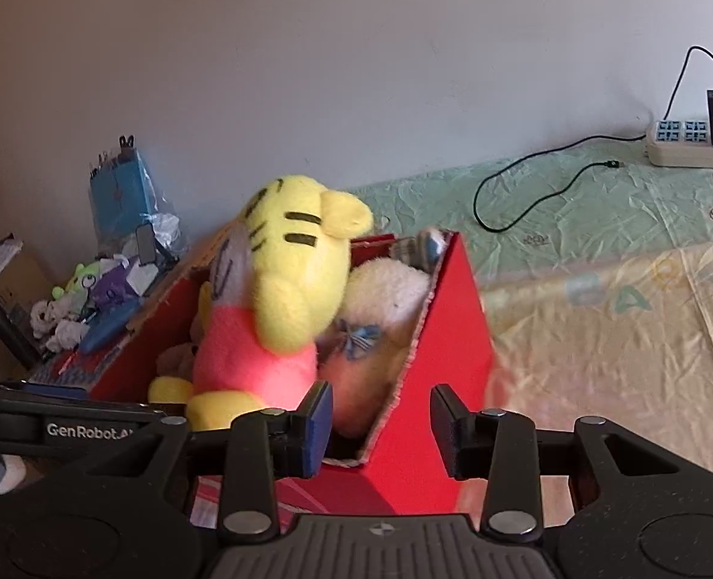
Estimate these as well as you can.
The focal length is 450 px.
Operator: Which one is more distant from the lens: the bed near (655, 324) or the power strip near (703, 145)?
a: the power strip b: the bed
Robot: a
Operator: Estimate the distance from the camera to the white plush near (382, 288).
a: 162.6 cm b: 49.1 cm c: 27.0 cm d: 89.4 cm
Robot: c
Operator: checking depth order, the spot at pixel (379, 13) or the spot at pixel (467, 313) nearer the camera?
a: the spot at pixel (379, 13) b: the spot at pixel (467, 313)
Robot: b
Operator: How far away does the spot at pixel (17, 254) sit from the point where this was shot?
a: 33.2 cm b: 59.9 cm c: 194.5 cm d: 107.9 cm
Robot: d
